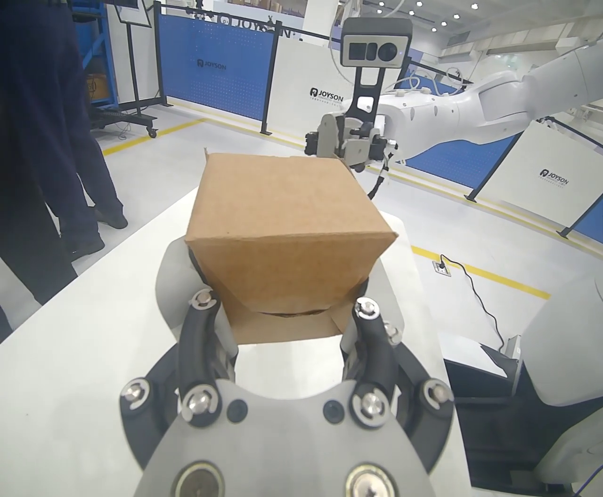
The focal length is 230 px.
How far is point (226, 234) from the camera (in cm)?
7.5
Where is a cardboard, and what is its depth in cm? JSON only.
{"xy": [285, 238], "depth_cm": 7.6}
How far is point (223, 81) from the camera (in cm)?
277.2
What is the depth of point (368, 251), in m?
0.085
